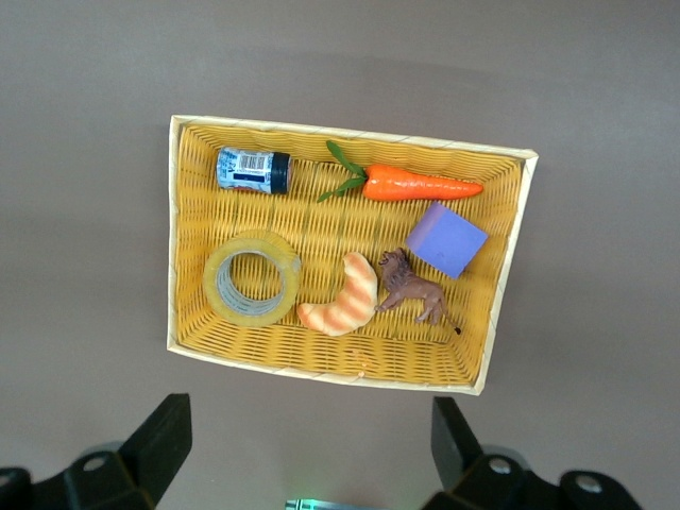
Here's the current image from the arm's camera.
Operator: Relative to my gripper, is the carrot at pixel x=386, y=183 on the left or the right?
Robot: Hmm, right.
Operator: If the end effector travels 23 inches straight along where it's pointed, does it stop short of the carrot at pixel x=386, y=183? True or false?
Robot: false
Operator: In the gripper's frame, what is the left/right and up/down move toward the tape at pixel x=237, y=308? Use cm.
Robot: To center the tape at pixel x=237, y=308 on the tool axis, the gripper moves 11.3 centimeters to the left and 4.1 centimeters down.
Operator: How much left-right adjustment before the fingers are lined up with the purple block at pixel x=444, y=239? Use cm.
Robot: About 12.7 centimeters to the right, I think.
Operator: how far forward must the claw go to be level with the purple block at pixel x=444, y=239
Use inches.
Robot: Approximately 11.8 inches.
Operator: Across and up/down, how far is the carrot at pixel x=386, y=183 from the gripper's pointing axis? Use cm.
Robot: To center the carrot at pixel x=386, y=183 on the tool axis, the gripper moves 6.3 centimeters to the right and 10.7 centimeters up.
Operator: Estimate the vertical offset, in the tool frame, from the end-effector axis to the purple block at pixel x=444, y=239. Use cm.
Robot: In gripper coordinates, the vertical correction needed to align with the purple block at pixel x=444, y=239 is 4.4 centimeters up.
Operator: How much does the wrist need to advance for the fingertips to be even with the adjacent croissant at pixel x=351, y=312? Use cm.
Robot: Looks like 33.7 centimeters.
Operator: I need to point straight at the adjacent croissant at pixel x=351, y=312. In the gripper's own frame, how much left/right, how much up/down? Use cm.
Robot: Move the gripper 2.4 centimeters to the right and 4.8 centimeters down.
